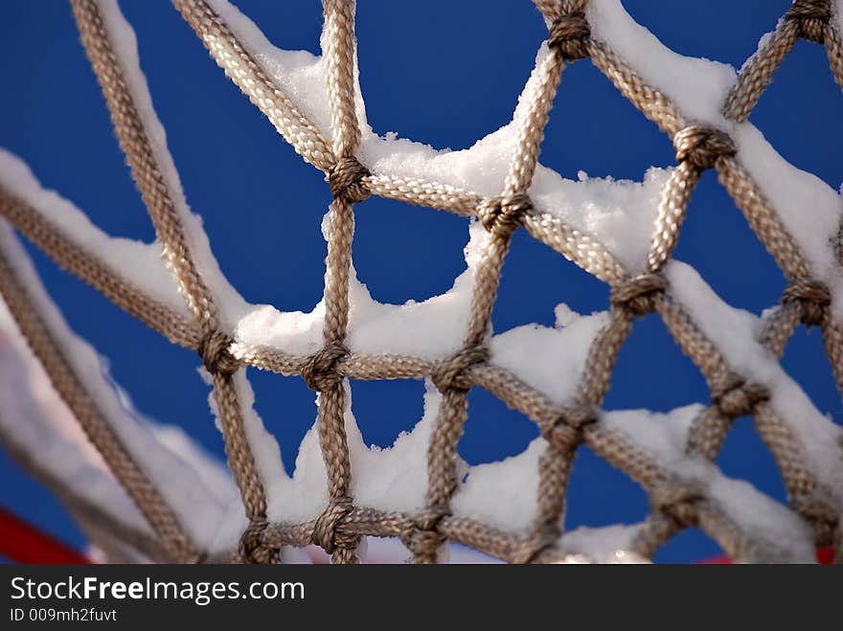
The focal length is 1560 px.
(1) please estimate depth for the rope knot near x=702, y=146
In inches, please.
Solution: 28.9 in.
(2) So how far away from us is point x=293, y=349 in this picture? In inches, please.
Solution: 33.1 in.
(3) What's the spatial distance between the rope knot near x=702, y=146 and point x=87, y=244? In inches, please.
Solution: 14.7 in.
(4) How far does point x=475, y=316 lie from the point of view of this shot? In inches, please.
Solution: 30.9 in.
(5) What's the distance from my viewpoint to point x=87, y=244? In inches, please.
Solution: 35.9 in.
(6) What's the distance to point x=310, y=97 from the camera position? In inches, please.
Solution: 33.0 in.
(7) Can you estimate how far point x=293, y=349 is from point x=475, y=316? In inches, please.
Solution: 4.5 in.
